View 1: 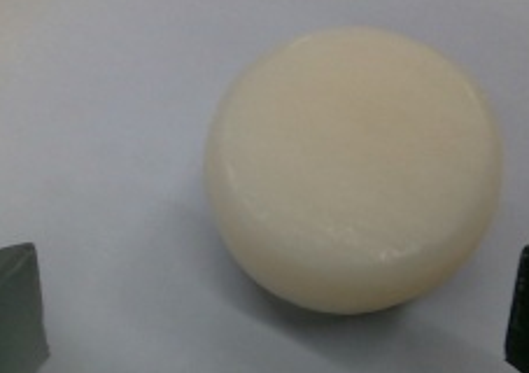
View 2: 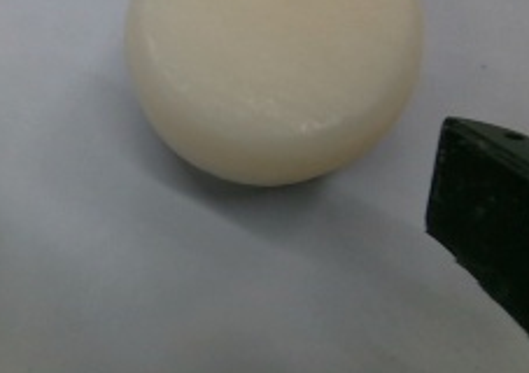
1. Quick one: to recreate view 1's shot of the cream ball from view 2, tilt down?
No.
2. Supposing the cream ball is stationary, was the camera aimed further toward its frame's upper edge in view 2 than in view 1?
No.
